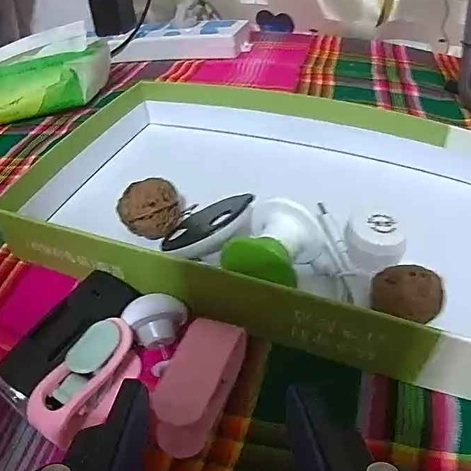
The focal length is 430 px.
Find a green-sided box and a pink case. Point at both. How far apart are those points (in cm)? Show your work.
Green-sided box: at (214, 140), depth ≈ 27.1 cm
Pink case: at (190, 396), depth ≈ 13.5 cm
Difference in the image plane ≈ 12.9 cm
Depth difference = 27.1 − 13.5 = 13.6 cm
Distance = √(difference in the image plane² + depth difference²) = √(12.9² + 13.6²) = 18.7 cm
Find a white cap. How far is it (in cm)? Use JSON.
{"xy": [373, 235], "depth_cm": 17.5}
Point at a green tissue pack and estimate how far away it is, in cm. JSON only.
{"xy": [54, 70], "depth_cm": 32.9}
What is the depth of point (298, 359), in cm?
16.0
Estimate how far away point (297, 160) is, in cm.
24.8
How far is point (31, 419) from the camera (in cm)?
13.5
